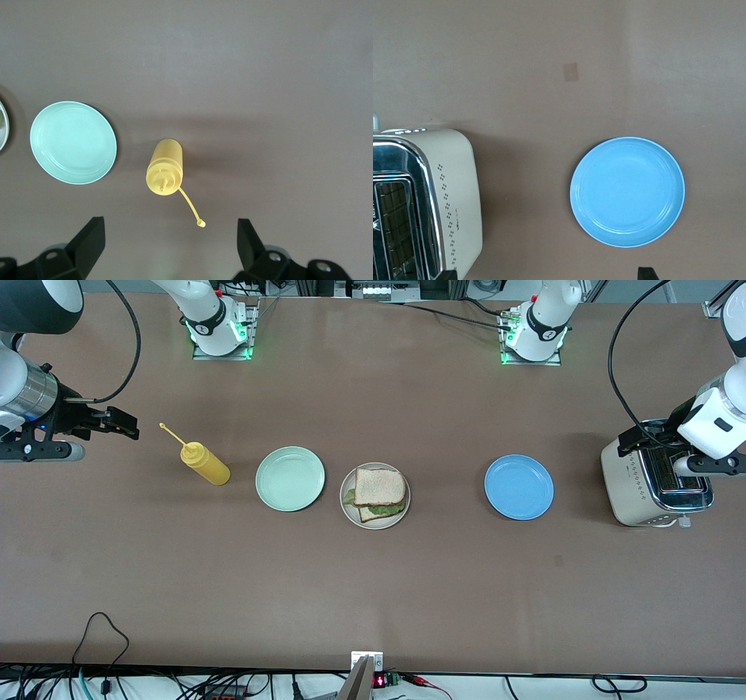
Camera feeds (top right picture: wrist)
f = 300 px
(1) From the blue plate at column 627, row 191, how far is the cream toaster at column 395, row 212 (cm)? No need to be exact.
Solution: Around 36cm.
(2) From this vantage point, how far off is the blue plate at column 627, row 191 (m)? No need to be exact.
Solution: Around 0.53m.
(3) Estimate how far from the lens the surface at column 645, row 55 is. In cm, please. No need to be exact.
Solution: Around 51cm.
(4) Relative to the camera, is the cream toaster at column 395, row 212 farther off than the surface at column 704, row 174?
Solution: Nope.
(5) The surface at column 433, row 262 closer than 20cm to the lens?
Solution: Nope.
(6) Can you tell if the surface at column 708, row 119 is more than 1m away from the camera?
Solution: Nope.
